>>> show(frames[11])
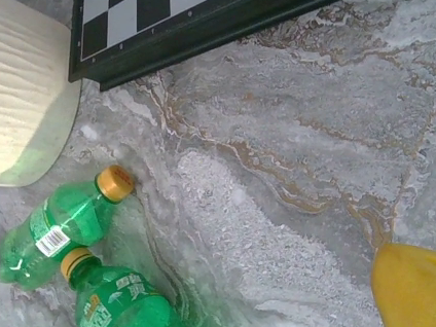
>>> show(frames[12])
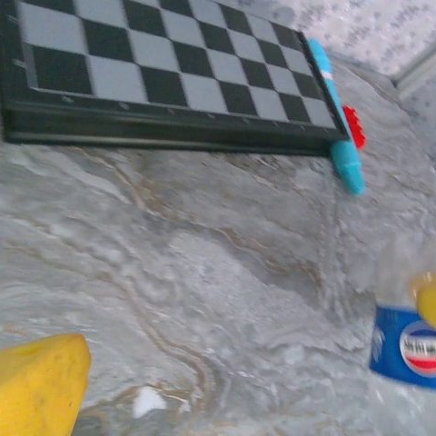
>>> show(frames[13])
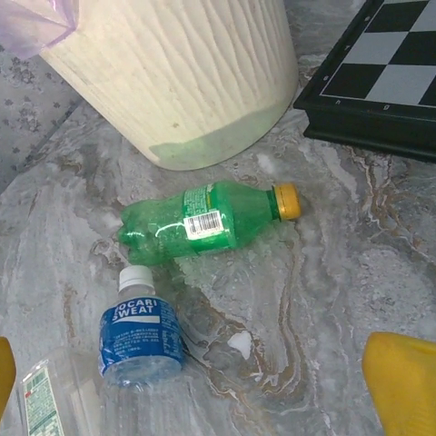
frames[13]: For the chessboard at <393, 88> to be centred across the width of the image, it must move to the left.
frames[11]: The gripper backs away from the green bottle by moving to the right.
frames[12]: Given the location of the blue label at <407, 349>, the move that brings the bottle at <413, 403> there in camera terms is 0.2 centimeters to the left, 3.0 centimeters up and 0.2 centimeters forward.
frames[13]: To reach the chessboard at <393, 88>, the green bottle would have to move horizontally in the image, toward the right.
